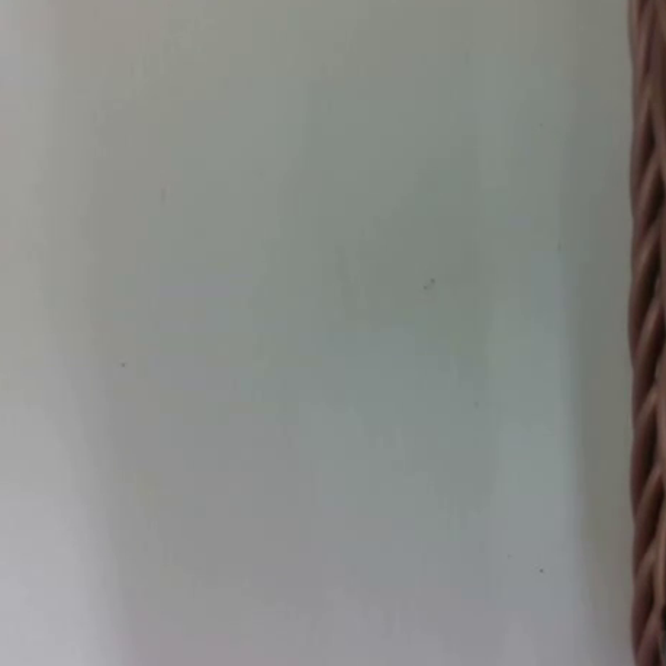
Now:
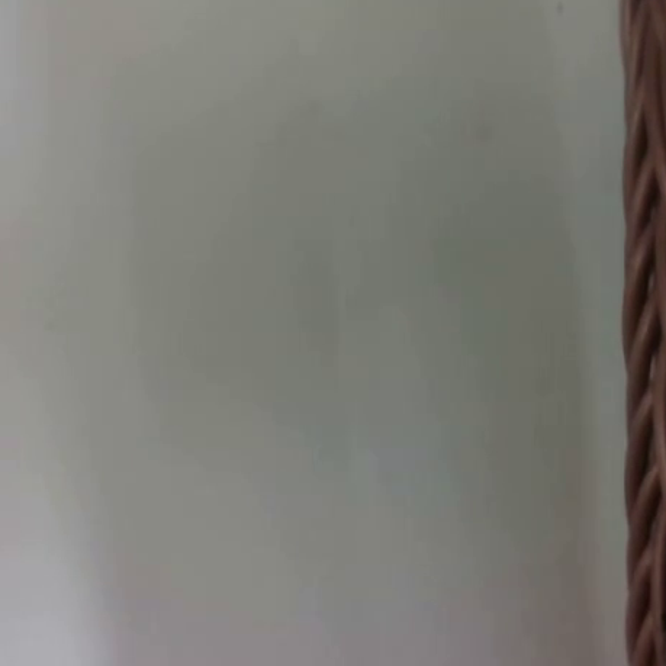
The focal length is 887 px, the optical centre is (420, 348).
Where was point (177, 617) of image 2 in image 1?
[493, 47]
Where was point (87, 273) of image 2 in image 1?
out of view
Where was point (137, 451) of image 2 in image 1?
out of view
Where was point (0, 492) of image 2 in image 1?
out of view
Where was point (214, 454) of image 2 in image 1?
out of view
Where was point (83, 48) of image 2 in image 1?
out of view
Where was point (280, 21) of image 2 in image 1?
out of view
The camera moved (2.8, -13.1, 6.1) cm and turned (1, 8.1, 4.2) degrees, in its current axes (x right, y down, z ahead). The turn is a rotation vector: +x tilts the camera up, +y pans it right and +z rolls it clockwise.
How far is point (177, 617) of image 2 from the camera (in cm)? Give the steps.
In image 1: (493, 47)
Lens distortion: small
Without the rotation = (493, 47) rotated by (-1, -8.1, -4.2) degrees = (346, 64)
Disparity in y = 64 - 617 = -553 px
Pixels from centre = 64 - 348 = -284 px
Depth = (focal length * move down - pixels from centre * move ahead) / disparity = (887 * (-13.1) - (-284) * 6.1) / (-553) = (-11619.7 - (-1732.4)) / (-553) = -9887.3 / (-553) = 17.9 cm
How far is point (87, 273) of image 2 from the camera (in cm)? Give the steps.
In image 1: out of view, so can't triangulate
Depth by eye ≈ 17.0 cm
